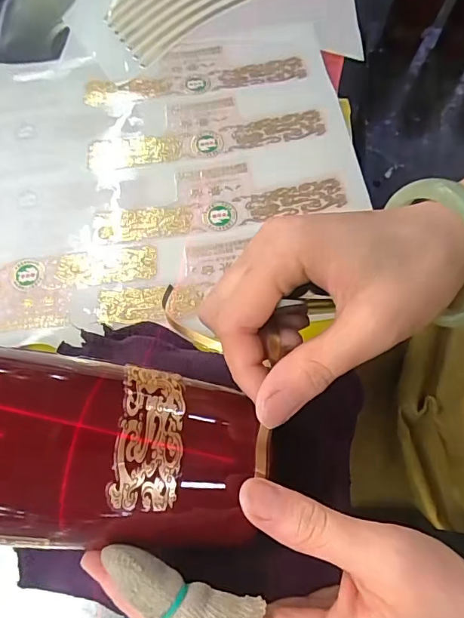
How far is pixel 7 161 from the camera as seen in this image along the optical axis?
1.184 ft

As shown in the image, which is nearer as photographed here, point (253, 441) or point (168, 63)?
point (253, 441)

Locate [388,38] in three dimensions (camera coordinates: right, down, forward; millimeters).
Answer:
(308, -536, 959)

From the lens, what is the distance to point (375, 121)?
91.8cm

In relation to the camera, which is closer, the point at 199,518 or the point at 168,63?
the point at 199,518

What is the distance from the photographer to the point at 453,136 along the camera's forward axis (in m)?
0.929

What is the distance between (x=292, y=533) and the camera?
0.583ft

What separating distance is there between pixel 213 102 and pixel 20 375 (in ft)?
0.947

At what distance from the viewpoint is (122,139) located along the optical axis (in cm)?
37.3

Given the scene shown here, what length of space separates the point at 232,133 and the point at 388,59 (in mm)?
824

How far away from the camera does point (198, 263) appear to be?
33.2cm

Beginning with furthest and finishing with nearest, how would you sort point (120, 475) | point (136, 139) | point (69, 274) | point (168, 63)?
point (168, 63)
point (136, 139)
point (69, 274)
point (120, 475)

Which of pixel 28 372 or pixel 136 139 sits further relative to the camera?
pixel 136 139

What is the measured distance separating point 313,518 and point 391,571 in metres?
0.032

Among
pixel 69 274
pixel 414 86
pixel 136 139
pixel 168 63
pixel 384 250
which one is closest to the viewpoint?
pixel 384 250

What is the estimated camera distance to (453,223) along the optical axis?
0.207 m

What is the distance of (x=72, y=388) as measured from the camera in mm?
198

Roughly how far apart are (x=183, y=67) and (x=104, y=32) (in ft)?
0.291

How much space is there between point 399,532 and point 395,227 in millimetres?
125

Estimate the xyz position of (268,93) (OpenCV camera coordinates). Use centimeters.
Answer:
(2.9, -18.1, 39.9)

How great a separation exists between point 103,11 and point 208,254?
277mm

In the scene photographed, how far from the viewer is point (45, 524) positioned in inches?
7.07

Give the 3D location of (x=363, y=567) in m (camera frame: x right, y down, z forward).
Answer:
(0.050, 0.099, 0.173)
